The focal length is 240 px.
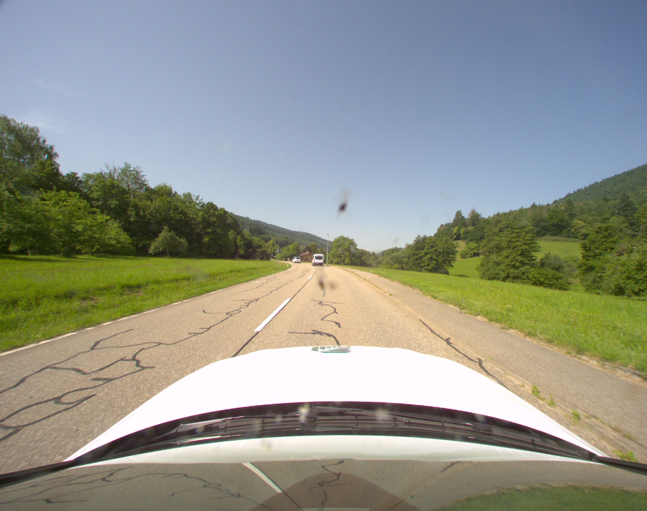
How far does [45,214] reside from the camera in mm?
19705

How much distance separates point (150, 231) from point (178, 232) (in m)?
9.43

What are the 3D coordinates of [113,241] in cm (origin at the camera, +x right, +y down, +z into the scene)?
(-3110, -182, 3513)

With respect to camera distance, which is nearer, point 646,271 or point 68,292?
point 68,292

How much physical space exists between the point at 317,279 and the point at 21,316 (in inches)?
503

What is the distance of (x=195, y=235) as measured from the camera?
59.9 meters

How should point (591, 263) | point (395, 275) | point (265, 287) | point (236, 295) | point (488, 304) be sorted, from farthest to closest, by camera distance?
point (591, 263) > point (395, 275) > point (265, 287) > point (236, 295) > point (488, 304)

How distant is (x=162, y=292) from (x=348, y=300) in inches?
282

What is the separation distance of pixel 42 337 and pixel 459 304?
9.72m

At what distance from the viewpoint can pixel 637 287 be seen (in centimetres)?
1730

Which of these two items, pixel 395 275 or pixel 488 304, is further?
pixel 395 275

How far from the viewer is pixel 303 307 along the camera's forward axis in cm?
724

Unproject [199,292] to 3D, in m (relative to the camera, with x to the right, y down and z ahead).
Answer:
(-5.35, 1.58, 10.04)

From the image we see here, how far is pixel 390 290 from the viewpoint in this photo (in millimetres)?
10171

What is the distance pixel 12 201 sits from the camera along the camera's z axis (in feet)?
62.6

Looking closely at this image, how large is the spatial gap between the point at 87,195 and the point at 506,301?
231ft

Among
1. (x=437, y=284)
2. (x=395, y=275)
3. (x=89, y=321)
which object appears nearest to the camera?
(x=89, y=321)

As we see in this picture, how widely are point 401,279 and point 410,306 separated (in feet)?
21.9

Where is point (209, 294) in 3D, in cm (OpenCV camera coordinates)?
(-494, 167, 1005)

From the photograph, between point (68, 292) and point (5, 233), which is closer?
point (68, 292)

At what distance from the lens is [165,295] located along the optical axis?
909 centimetres

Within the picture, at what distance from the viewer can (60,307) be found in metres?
6.23

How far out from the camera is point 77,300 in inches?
274
